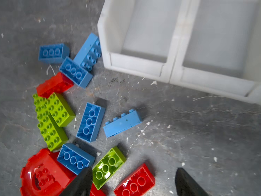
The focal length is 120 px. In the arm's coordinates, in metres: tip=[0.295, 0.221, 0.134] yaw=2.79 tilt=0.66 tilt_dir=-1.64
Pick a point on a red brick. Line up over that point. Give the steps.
Red brick: at (134, 186)
Where the gripper would land: (148, 146)
Offset right in the image ~ -0.022 m
Offset up in the image ~ -0.057 m
Image right, in the arm's axes = (cos(yaw), sin(yaw)) = (cos(2.79), sin(2.79)) = (-0.939, 0.344)
Image up, in the arm's axes = (-sin(yaw), cos(yaw)) = (-0.344, -0.939)
Move = offset right * image right + offset up * image up = -0.022 * (-0.939, 0.344) + (-0.057) * (-0.344, -0.939) = (0.040, 0.046) m
Goal = tip + move = (0.295, 0.221) + (0.040, 0.046) = (0.335, 0.267) m
Distance to move = sqrt(0.040**2 + 0.046**2) = 0.061 m
Lined up before the move (within 0.02 m)? 0.061 >= 0.02, so no
